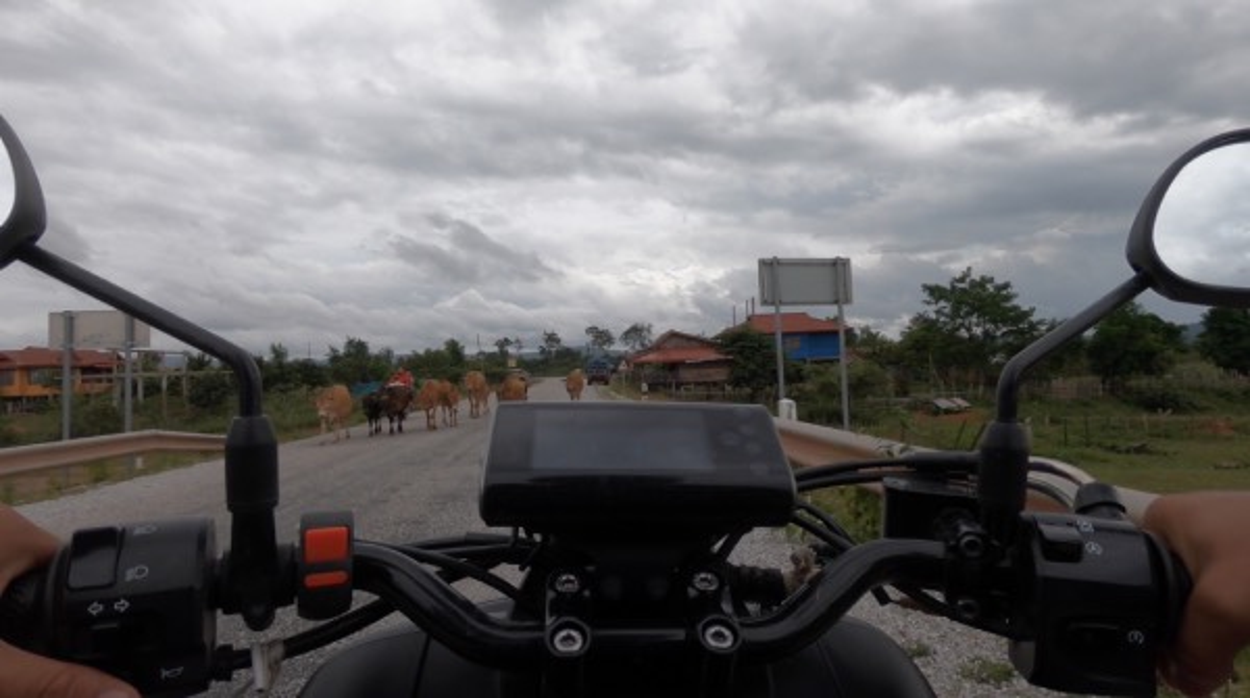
The camera is separated from the mirror stem seen at 1017,436 by 716 millimetres.
As far as I can tell, the turn signal switch seen at 323,565 is 714 millimetres from the camera.
As the crow flies, the digital speedometer screen seen at 634,465 to the turn signal switch seen at 323,565 is 175 millimetres.
From where the picture was taken, the digital speedometer screen seen at 634,465 is about 712 millimetres away.
Relative to the camera, point 1157,561 sits at a depth of 719 millimetres.
From the mirror stem seen at 1017,436 to point 34,561 it is 530 millimetres.
The actual distance between point 1157,561 and point 1228,544 is close to 38 millimetres.
From the viewpoint of this photo, point 34,561 is 706 millimetres away.
